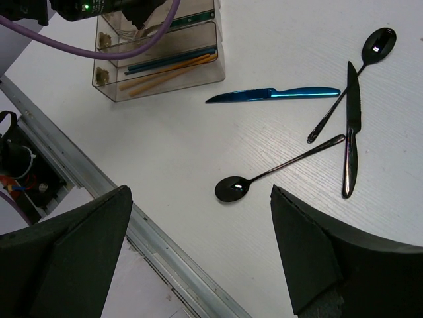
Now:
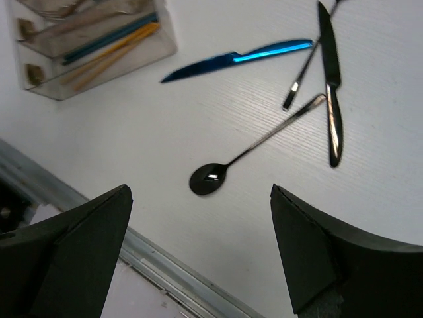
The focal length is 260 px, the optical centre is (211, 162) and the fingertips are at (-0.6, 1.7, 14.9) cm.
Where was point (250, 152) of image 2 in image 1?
[273, 173]
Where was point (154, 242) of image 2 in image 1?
[171, 238]
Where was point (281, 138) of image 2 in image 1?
[302, 165]
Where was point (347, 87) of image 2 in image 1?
[365, 133]
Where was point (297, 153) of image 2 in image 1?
[314, 180]
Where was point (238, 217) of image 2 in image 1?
[253, 228]
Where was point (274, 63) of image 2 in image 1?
[305, 104]
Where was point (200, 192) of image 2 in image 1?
[224, 199]
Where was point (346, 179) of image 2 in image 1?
[354, 210]
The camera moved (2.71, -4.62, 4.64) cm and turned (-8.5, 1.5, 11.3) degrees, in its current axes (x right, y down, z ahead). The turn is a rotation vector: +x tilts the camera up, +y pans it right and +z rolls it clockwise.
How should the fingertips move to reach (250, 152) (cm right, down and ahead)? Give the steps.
Match in image 1: (273, 173)
Lens distortion: small
Without the rotation = (273, 173) rotated by (8.5, -1.5, -11.3) degrees = (264, 123)
Parallax in y = 123 - 152 = -29 px
Pixels from centre = 123 - 162 = -39 px
Depth = (focal length · move down - pixels from centre · move ahead) / parallax = (260 · (-4.62) - (-39) · 4.64) / (-29) = (-1201.2 - (-180.96)) / (-29) = -1020.24 / (-29) = 35.2 cm
Right of the camera = (x - centre x) · depth / focal length = (250 - 211) · 35.2 / 260 = 5.3 cm
Down from the camera = (y - centre y) · depth / focal length = (152 - 162) · 35.2 / 260 = -1.4 cm
From the fingertips = (right, down, depth) - fingertips = (5.3, -1.4, 35.2) - (-0.6, 1.7, 14.9) = (5.9, -3.1, 20.3) cm
Between the fingers? no
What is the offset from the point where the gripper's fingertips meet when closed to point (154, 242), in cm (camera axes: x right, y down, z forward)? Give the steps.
Match in image 1: (171, 238)
Lens distortion: small
Without the rotation = (171, 238) rotated by (8.5, -1.5, -11.3) degrees = (177, 205)
Parallax in y = 205 - 242 = -37 px
Pixels from centre = 205 - 162 = 43 px
Depth = (focal length · move down - pixels from centre · move ahead) / parallax = (260 · (-4.62) - 43 · 4.64) / (-37) = (-1201.2 - 199.52) / (-37) = -1400.72 / (-37) = 37.9 cm
Right of the camera = (x - centre x) · depth / focal length = (154 - 211) · 37.9 / 260 = -8.3 cm
Down from the camera = (y - centre y) · depth / focal length = (242 - 162) · 37.9 / 260 = 11.7 cm
From the fingertips = (right, down, depth) - fingertips = (-8.3, 11.7, 37.9) - (-0.6, 1.7, 14.9) = (-7.7, 10.0, 23.0) cm
Between the fingers? no
